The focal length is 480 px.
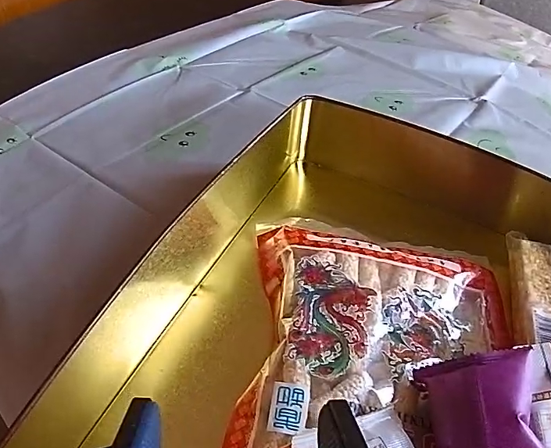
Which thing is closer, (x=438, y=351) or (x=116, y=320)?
(x=116, y=320)

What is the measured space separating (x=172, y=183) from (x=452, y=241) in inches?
7.21

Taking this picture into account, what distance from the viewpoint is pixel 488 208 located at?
29.2 centimetres

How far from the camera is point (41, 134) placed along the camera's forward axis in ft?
1.141

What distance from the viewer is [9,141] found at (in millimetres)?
339

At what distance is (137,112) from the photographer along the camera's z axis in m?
0.379

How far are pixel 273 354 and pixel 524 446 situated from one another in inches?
4.34

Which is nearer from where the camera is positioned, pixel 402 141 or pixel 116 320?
pixel 116 320

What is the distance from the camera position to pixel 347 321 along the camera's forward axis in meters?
0.210

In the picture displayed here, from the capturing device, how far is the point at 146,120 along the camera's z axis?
1.212 feet

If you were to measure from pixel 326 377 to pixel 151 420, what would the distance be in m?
0.101

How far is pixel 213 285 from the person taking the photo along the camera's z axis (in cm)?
24.5

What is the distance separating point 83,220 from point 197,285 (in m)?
0.093

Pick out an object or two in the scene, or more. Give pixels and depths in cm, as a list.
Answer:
- gold tin (163,286): 21.0 cm
- white cloth (101,161): 32.5 cm
- purple packet (484,419): 15.9 cm
- dark chair seat (7,67): 45.8 cm

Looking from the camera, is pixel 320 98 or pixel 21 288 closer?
pixel 21 288

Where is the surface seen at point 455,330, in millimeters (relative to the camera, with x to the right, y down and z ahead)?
(92, 51, 228)

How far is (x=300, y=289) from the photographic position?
0.718 ft

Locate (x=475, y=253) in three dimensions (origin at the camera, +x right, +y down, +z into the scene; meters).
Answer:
(0.125, 0.016, 0.281)
